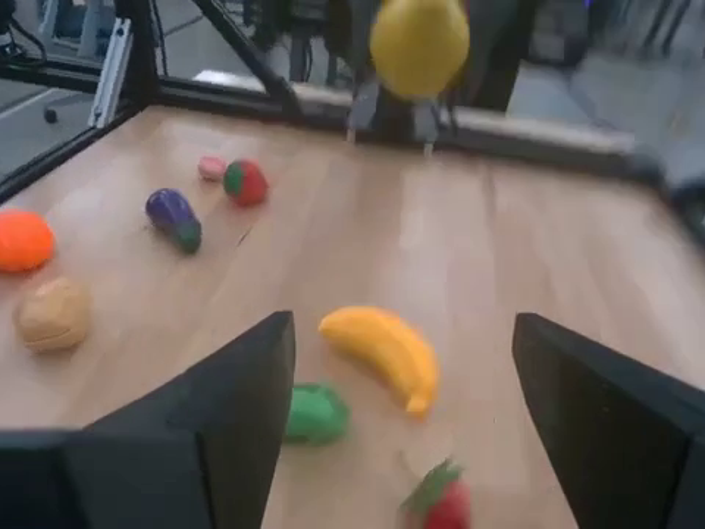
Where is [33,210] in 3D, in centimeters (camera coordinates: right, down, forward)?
(-29.9, -5.0, 44.0)

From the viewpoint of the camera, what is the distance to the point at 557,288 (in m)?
0.45

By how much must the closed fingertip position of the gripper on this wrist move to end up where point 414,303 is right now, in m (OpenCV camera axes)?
(0.043, 0.015, 0.294)

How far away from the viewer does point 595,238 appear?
1.740 feet

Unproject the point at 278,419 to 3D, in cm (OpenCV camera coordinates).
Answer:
(-1.5, 3.1, 9.4)

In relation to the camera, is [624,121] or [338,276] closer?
[338,276]

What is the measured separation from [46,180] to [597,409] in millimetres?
553

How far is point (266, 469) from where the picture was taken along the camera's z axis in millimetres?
89

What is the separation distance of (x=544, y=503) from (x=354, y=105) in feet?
1.83

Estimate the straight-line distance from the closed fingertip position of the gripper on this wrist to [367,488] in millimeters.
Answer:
193

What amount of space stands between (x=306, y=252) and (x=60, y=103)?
9.083ft

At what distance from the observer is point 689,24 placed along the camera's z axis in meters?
4.16

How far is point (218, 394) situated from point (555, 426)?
0.199 feet

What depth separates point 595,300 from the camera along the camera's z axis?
0.44m

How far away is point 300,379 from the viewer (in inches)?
12.77

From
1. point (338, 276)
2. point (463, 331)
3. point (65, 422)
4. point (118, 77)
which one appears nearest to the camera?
point (65, 422)

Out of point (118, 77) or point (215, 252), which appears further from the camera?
point (118, 77)

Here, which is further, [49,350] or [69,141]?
[69,141]

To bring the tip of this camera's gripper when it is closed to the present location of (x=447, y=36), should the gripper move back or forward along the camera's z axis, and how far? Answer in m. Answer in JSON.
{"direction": "forward", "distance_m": 0.082}

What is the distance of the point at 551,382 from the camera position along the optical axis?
0.09m

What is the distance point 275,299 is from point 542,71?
0.25m

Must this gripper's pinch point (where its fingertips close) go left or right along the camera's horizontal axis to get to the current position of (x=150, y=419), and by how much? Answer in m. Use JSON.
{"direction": "left", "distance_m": 0.035}

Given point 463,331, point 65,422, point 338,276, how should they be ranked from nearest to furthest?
point 65,422, point 463,331, point 338,276

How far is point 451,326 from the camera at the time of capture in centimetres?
38.5

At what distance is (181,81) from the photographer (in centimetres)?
71.2

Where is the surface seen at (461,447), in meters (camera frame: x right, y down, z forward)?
(0.068, 0.114, 0.298)

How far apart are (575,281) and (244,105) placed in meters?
0.49
